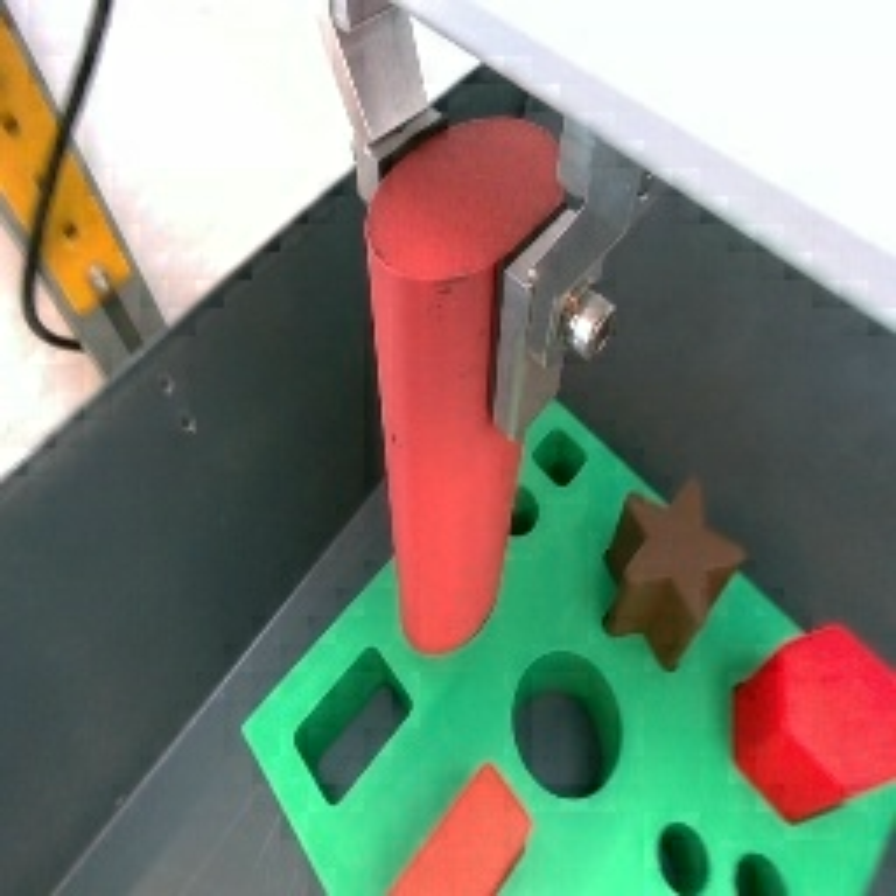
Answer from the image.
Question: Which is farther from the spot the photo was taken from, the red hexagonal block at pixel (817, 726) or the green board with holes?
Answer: The green board with holes

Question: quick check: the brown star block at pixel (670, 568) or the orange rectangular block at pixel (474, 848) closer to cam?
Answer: The orange rectangular block

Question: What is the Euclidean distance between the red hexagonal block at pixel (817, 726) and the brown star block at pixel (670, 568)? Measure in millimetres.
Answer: 68 millimetres

